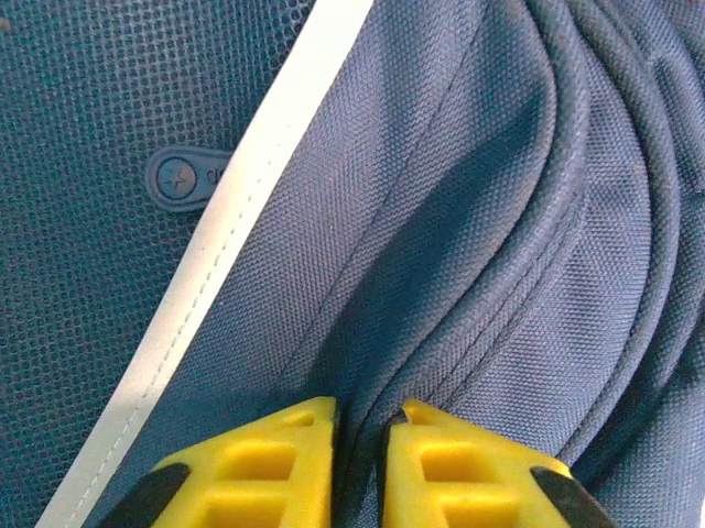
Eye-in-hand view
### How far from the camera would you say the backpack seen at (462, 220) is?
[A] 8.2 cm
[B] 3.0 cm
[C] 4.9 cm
[A] 8.2 cm

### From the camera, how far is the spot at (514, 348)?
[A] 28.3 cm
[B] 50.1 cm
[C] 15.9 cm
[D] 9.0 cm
[D] 9.0 cm

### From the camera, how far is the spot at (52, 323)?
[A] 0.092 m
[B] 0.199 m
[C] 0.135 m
[A] 0.092 m

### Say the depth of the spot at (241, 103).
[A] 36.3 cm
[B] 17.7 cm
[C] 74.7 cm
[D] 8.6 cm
[D] 8.6 cm

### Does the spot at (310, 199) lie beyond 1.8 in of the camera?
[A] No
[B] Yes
[B] Yes

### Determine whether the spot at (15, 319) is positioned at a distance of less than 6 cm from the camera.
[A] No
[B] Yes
[A] No

